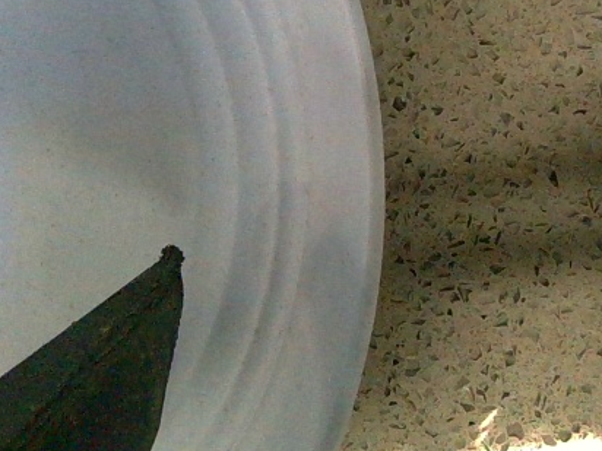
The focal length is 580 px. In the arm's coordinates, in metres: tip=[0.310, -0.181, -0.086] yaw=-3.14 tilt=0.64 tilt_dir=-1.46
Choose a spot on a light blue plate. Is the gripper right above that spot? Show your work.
Light blue plate: pixel (95, 53)
Going straight down, the gripper lands at: (418, 269)
Offset right in the image ~ -0.064 m
Offset up in the image ~ 0.041 m
Image right, in the arm's axes = (cos(yaw), sin(yaw)) = (cos(-3.14), sin(-3.14)) = (-1.000, -0.002)
Image up, in the arm's axes = (-sin(yaw), cos(yaw)) = (0.002, -1.000)
Move = offset right * image right + offset up * image up = -0.064 * (-1.000, -0.002) + 0.041 * (0.002, -1.000) = (0.064, -0.041) m
Target = tip + move = (0.310, -0.181) + (0.064, -0.041) = (0.374, -0.222) m
Length of the move = sqrt(0.064**2 + (-0.041)**2) = 0.076 m
Lined up (within 0.02 m)? 0.076 >= 0.02, so no
